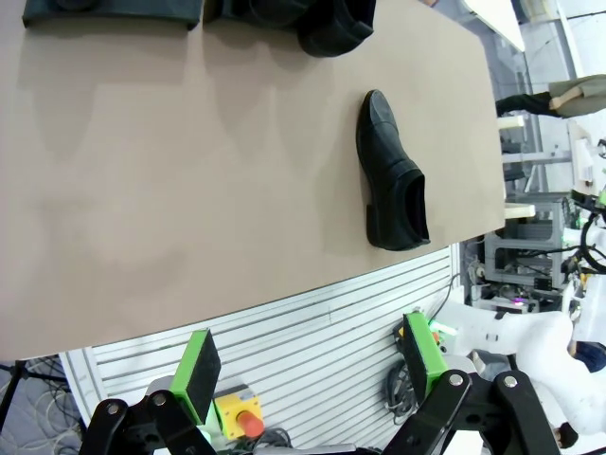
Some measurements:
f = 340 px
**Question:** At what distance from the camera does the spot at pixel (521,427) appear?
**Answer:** 0.07 m

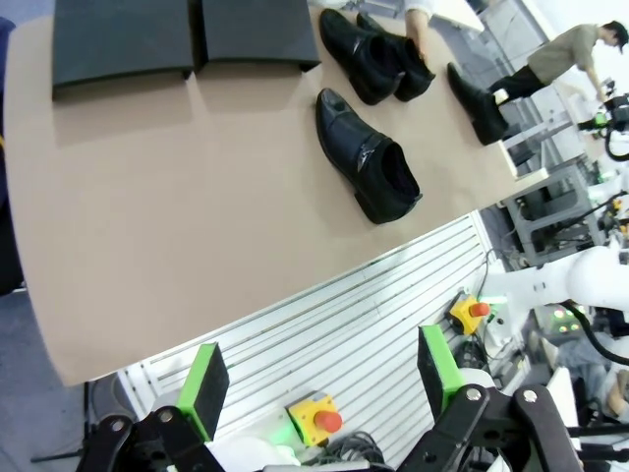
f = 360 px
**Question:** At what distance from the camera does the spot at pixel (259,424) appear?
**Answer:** 0.58 m

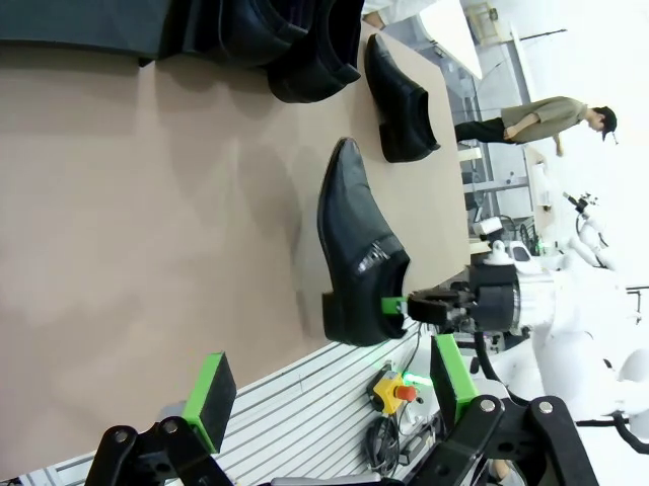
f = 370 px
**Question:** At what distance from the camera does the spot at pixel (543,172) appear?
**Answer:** 2.32 m

